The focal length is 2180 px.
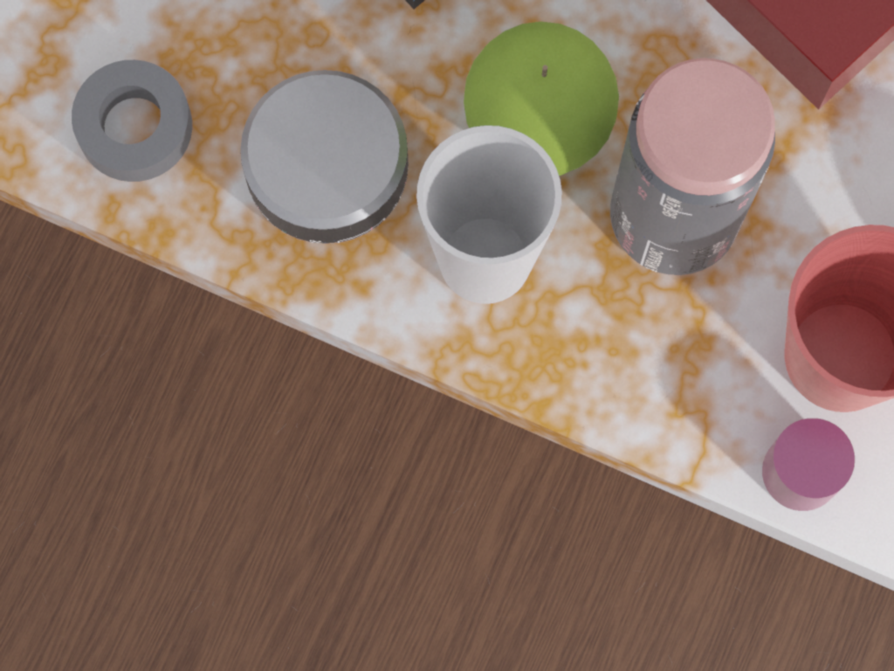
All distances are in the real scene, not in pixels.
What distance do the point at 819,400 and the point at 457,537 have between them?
2.300 feet

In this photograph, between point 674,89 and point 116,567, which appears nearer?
point 674,89

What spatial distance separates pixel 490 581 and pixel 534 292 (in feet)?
2.16

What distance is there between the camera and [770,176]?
1.14m

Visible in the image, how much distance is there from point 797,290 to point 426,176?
0.18 m

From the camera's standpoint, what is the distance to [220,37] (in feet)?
3.79

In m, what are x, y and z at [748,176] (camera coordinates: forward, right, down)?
(0.989, 0.137, -0.072)

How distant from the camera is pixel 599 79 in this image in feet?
3.56

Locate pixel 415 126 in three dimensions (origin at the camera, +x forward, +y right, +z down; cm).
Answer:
(114.5, -1.7, -11.0)

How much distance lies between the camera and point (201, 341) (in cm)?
179.2

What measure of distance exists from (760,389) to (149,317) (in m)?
0.80

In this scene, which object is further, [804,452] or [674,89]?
[804,452]

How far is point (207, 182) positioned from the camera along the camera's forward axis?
1138 millimetres

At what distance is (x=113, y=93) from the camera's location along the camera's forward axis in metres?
1.13

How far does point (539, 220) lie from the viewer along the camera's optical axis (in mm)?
1069

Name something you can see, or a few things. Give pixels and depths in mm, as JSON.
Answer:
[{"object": "cup", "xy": [843, 321], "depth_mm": 1116}]

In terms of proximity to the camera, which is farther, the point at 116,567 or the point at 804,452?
the point at 116,567

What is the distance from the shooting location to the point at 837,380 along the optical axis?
39.95 inches
